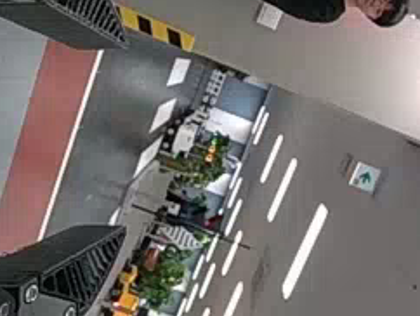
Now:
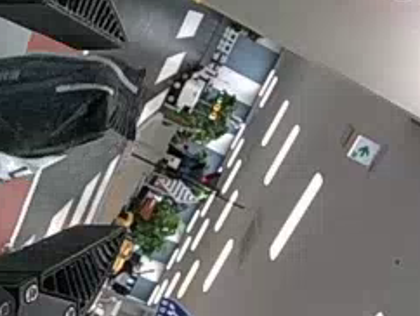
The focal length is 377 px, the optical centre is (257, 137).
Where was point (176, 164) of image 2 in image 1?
[176, 210]
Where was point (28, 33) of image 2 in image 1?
[26, 97]
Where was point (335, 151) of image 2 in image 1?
[336, 181]
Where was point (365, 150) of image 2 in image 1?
[366, 176]
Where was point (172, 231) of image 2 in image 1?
[179, 280]
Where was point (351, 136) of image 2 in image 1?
[350, 164]
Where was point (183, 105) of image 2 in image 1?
[178, 150]
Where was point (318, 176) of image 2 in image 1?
[322, 207]
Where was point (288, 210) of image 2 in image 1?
[296, 245]
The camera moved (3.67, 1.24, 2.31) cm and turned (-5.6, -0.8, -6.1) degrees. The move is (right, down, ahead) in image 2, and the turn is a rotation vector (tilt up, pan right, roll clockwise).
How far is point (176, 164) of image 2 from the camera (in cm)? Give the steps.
Match in image 1: (176, 210)
Lens distortion: small
With the camera's turn undone = (176, 210) rotated by (5.6, 0.8, 6.1) degrees = (177, 164)
Shift in x = 177 − 176 = 1 px, too small to triangulate
Depth ≈ 996.2 cm
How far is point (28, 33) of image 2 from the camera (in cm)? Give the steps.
Match in image 1: (26, 97)
Lens distortion: small
With the camera's turn undone = (26, 97) rotated by (5.6, 0.8, 6.1) degrees = (37, 35)
Shift in x = 37 − 28 = 9 px, too small to triangulate
Depth ≈ 216.1 cm
